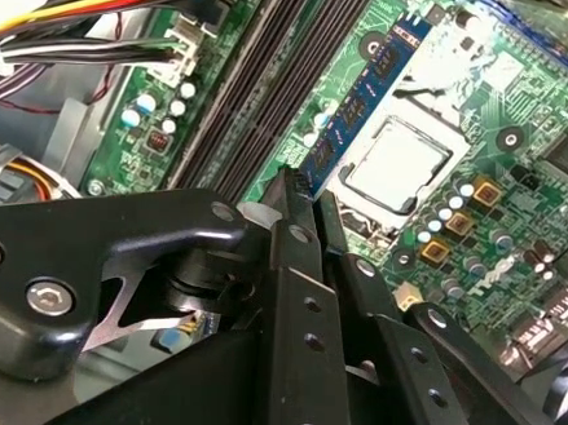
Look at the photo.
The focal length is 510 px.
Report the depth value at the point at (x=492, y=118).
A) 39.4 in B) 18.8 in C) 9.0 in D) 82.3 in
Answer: C)
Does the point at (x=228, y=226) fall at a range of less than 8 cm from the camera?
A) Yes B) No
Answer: B)
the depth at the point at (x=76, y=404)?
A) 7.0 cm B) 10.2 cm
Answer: A)
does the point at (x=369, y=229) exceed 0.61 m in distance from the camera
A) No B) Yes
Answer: A)
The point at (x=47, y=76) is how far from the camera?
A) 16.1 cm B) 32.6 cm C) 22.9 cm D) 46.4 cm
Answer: C)
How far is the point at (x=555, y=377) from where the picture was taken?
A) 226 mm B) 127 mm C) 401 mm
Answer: A)
